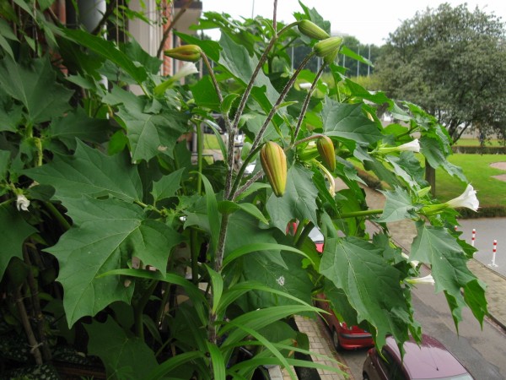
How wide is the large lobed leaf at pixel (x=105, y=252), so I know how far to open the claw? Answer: 14.9 cm
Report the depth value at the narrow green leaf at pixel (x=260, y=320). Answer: It's about 92.4 cm away.
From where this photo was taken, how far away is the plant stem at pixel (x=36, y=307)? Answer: About 114.7 cm.
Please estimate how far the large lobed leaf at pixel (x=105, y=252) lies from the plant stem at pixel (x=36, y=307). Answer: It comes to 34.2 cm.
